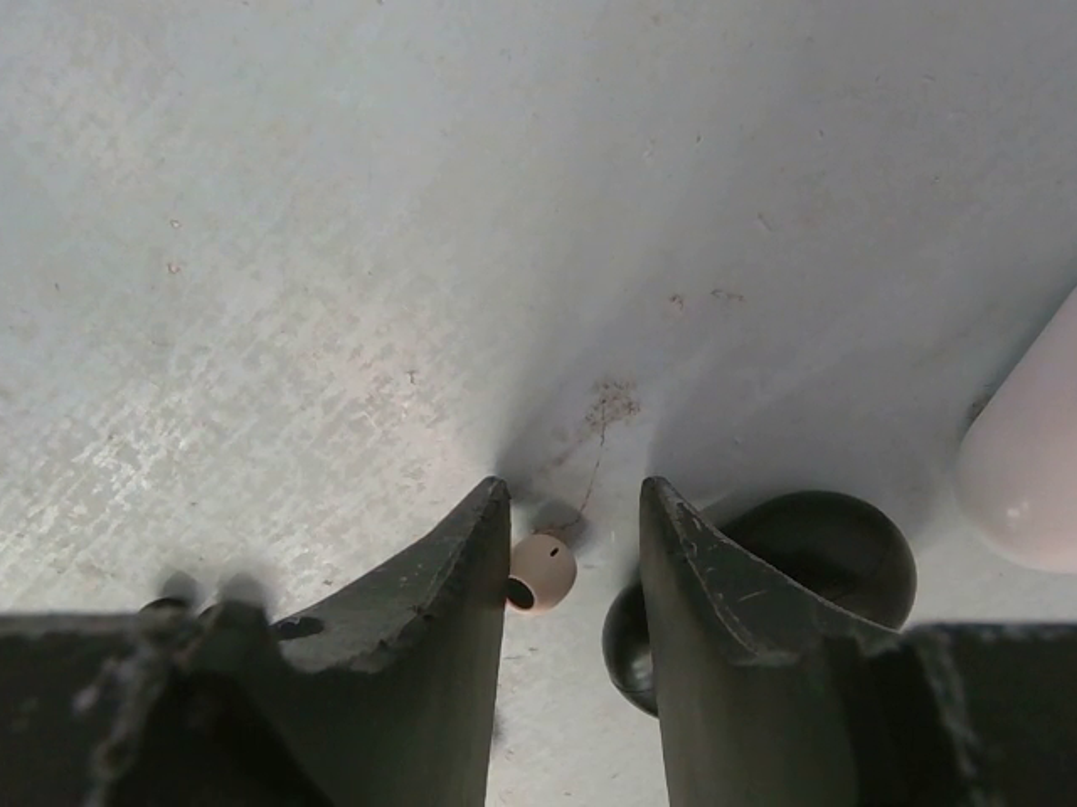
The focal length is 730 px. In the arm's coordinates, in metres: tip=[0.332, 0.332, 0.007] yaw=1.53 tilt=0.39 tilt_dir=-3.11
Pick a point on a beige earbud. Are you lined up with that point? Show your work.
Beige earbud: pixel (541, 562)
Where the gripper would land: (571, 488)
Offset right in the image ≈ -0.006 m
Offset up in the image ≈ -0.015 m
Image right, in the arm's axes = (cos(yaw), sin(yaw)) = (cos(1.53), sin(1.53)) = (0.041, 0.999)
Image up, in the arm's axes = (-sin(yaw), cos(yaw)) = (-0.999, 0.041)
Move = offset right · image right + offset up · image up = -0.006 · (0.041, 0.999) + (-0.015) · (-0.999, 0.041) = (0.015, -0.007) m
Target = tip + move = (0.332, 0.332) + (0.015, -0.007) = (0.347, 0.325) m
Distance to move = √(0.015² + (-0.007)²) = 0.017 m
Lined up (within 0.02 m)? 0.017 < 0.02, so yes
